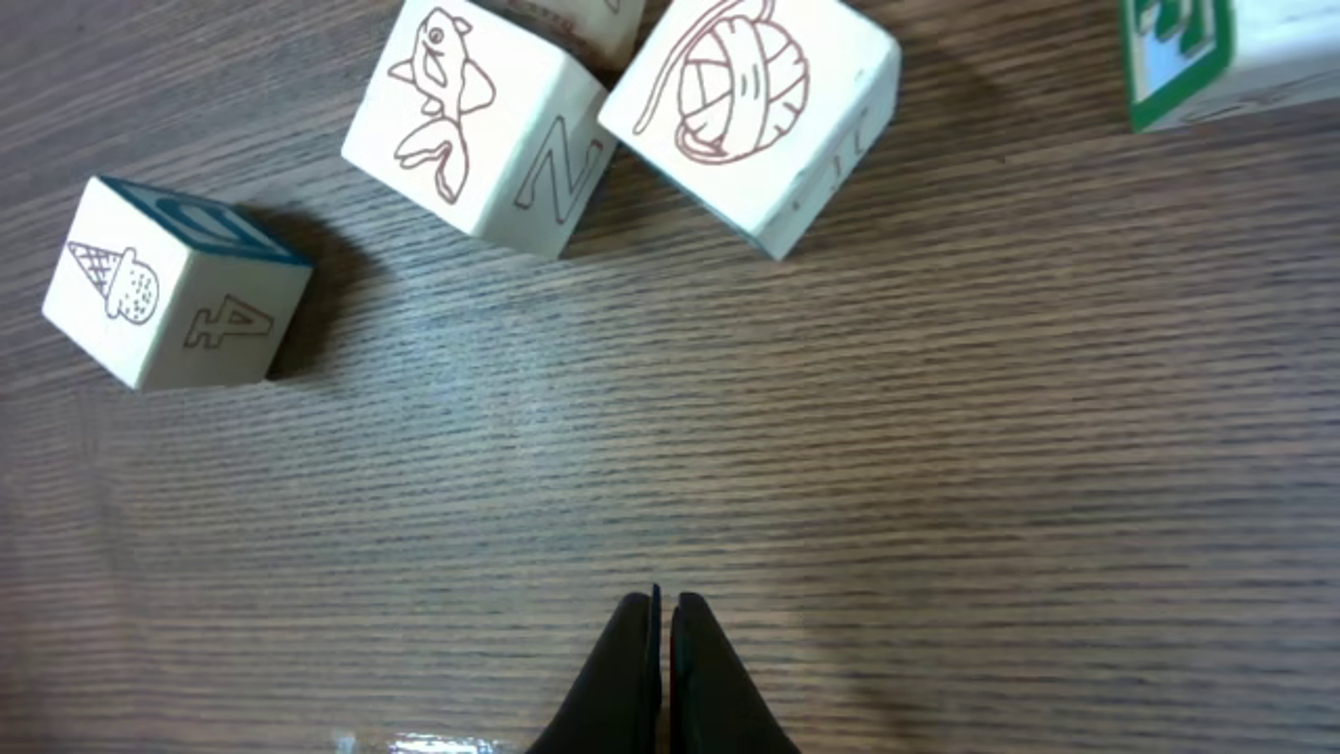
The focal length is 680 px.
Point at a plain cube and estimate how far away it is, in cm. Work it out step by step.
Position in the image: (476, 135)
Edges: (376, 72), (595, 181)
Span in pixels = sqrt((595 - 376)**2 + (181 - 72)**2) = 245 px
Real span ~ 3.8 cm
Depth = focal length * real span / span in pixels = 680 * 3.8 / 245 = 10.5 cm
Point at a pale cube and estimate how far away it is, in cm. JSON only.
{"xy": [1230, 59], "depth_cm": 7.5}
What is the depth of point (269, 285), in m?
0.136
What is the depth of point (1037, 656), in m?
0.110
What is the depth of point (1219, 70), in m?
0.077
